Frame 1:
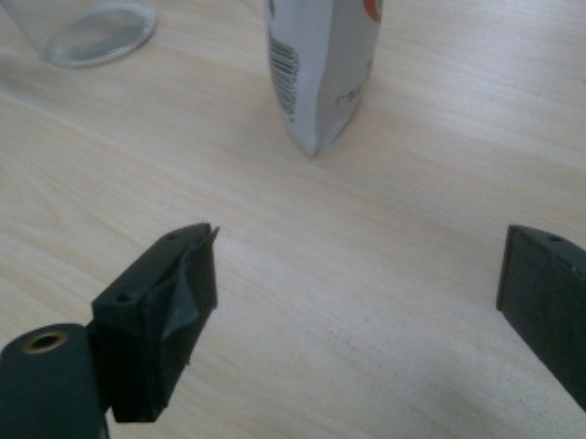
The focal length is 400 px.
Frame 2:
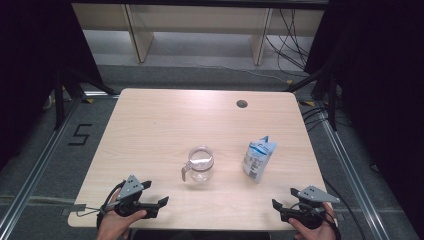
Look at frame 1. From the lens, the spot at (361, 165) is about 182 mm away.
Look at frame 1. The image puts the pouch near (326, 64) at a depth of 152 mm.
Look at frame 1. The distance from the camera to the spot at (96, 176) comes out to 202 mm.
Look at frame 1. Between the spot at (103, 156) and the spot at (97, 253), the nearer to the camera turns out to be the spot at (97, 253).
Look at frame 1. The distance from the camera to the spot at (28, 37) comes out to 247 mm.
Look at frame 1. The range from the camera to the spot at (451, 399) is 122 mm.
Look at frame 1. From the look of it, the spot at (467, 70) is 210 mm from the camera.
